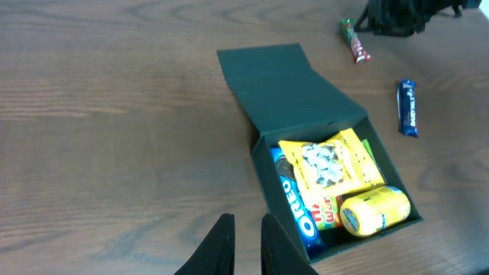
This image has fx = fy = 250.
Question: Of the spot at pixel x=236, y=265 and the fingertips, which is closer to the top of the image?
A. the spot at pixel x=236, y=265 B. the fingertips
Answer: B.

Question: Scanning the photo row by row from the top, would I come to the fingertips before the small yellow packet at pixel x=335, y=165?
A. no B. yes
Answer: A.

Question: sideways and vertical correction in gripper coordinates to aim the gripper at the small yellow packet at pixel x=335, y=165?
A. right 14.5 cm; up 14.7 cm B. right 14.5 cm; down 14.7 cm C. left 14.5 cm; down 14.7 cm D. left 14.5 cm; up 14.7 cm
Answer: B.

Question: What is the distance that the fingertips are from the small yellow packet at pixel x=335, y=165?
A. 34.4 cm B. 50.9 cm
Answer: A.

